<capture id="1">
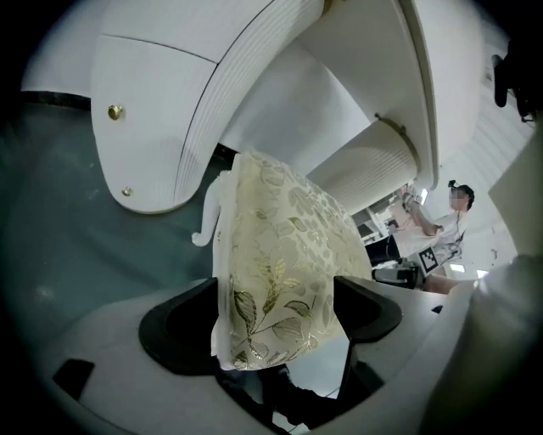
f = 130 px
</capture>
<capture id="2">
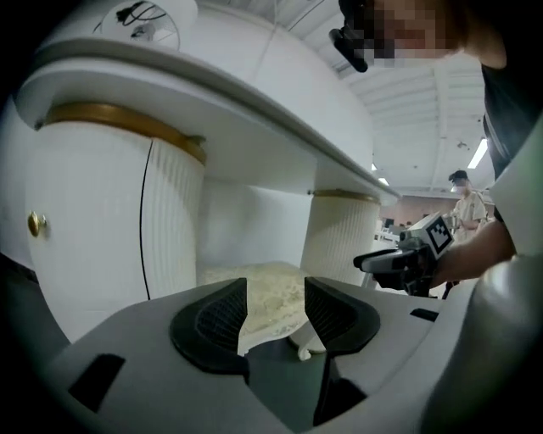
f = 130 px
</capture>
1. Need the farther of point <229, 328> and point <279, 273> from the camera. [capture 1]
point <279, 273>
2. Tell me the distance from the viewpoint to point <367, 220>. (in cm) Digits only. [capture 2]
37.7
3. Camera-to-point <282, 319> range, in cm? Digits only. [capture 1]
8.1
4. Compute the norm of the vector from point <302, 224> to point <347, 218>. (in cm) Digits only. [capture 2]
54.1
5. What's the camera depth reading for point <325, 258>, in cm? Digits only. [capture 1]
12.5
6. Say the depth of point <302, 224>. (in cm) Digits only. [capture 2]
92.5
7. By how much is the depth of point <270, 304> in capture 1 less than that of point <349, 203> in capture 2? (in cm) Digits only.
30.1
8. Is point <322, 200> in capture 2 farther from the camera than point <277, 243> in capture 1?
yes
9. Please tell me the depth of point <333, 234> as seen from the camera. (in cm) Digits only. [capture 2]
41.2
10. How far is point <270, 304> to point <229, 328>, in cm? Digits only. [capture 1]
3.2
